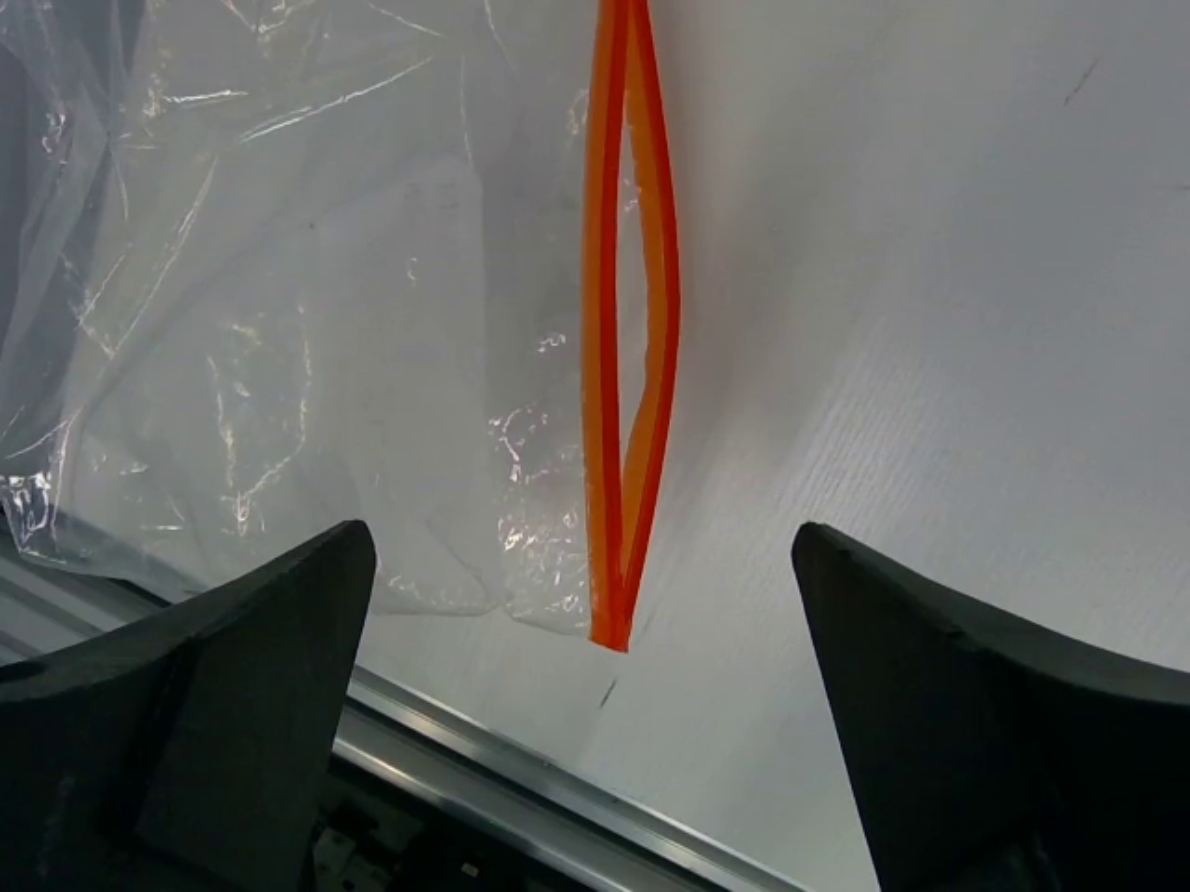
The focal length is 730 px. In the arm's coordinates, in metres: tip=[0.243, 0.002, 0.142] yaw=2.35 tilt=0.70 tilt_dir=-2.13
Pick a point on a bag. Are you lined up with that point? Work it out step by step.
Bag: pixel (324, 251)
Where the gripper would land if lowered vertically: (655, 443)
Error right in the image ~ -0.137 m
Error up in the image ~ 0.071 m
Image right, in the arm's axes = (cos(yaw), sin(yaw)) = (cos(2.35), sin(2.35)) = (-0.703, 0.711)
Image up, in the arm's axes = (-sin(yaw), cos(yaw)) = (-0.711, -0.703)
Move = error right * image right + error up * image up = -0.137 * (-0.703, 0.711) + 0.071 * (-0.711, -0.703) = (0.046, -0.147) m
Goal = tip + move = (0.243, 0.002) + (0.046, -0.147) = (0.289, -0.145) m
Length of the move = sqrt(0.046**2 + (-0.147)**2) = 0.154 m
Lined up (within 0.02 m)? 0.154 >= 0.02, so no
